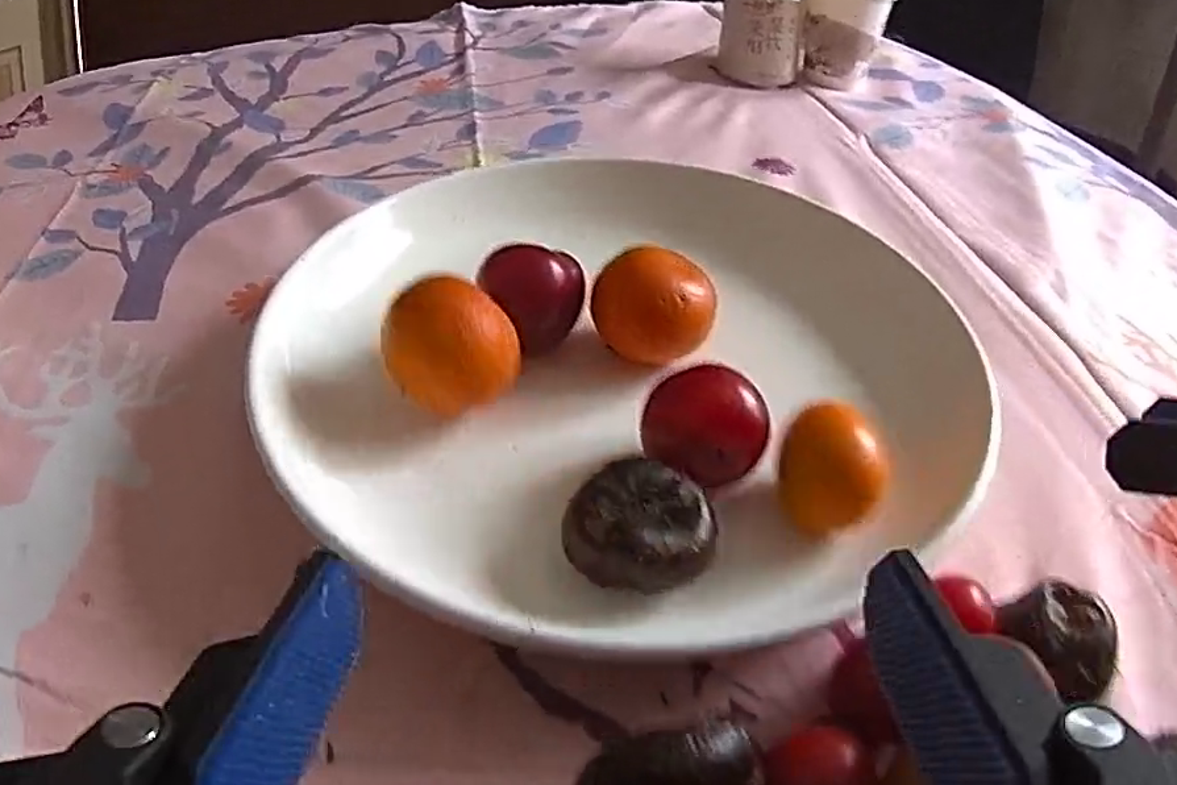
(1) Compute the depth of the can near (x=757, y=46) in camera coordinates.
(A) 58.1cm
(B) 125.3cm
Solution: A
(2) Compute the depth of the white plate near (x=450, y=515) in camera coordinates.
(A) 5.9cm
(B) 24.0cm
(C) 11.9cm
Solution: B
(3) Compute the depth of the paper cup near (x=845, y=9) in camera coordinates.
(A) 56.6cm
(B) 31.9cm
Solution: A
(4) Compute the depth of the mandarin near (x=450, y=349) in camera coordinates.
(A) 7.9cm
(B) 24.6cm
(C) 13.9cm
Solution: B
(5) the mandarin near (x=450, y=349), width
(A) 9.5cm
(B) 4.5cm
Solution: B
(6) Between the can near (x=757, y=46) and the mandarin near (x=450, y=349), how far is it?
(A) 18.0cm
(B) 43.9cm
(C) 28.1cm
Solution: B
